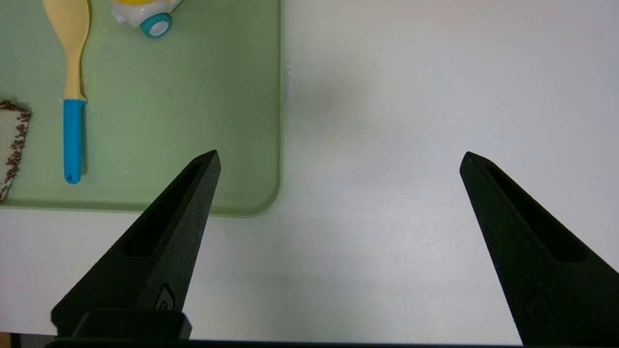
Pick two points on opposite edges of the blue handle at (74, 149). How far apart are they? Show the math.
True size ≈ 7.7 cm
Edge pixels: (74, 99), (74, 183)
Apparent size = 183 - 99 = 84 px
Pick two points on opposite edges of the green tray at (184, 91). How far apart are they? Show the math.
True size ≈ 24.6 cm
Edge pixels: (28, 107), (280, 107)
Apparent size = 280 - 28 = 252 px
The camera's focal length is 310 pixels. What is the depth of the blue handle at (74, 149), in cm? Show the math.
Distance = focal length × true size / apparent size = 310 × 7.7 / 84 = 28.4 cm
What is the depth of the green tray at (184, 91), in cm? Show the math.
Distance = focal length × true size / apparent size = 310 × 24.6 / 252 = 30.3 cm
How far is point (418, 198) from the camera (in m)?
0.29
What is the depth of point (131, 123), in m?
0.29
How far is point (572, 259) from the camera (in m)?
0.07
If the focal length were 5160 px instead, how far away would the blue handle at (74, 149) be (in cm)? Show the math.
Distance = focal length × true size / apparent size = 5160 × 7.7 / 84 = 473.0 cm
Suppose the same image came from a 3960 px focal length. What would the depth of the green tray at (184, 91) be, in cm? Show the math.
Distance = focal length × true size / apparent size = 3960 × 24.6 / 252 = 386.6 cm
